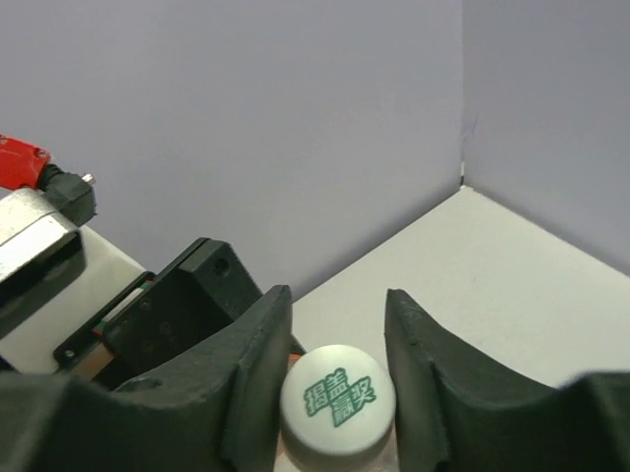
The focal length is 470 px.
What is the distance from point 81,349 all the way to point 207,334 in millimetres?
48

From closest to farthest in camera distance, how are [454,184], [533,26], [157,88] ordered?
1. [157,88]
2. [533,26]
3. [454,184]

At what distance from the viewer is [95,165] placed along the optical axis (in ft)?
1.86

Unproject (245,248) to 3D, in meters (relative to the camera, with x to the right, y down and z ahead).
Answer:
(-0.109, 0.020, 0.761)

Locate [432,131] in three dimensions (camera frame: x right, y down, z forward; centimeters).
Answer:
(22.5, -20.1, 88.8)

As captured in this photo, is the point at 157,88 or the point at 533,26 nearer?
the point at 157,88

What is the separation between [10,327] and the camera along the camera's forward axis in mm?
170

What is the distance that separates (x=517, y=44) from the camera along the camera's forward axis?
726 mm

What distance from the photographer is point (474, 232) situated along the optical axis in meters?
0.92

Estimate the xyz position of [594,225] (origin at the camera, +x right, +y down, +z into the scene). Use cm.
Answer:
(48.7, -1.8, 78.6)

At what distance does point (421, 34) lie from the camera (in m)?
0.75

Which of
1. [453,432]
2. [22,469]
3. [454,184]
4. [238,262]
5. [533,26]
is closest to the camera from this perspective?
[22,469]

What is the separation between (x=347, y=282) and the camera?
0.90m

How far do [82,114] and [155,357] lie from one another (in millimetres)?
429

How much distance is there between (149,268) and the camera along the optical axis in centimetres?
67.6

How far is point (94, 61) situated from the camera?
51.2cm

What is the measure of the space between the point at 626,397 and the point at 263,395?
0.08 metres

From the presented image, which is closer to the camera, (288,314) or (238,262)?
(288,314)

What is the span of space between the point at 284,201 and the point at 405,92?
0.28 metres

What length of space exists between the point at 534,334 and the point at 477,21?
0.53 m

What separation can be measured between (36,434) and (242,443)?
52 millimetres

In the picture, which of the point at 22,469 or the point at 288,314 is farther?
the point at 288,314

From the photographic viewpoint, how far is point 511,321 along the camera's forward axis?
76.3cm
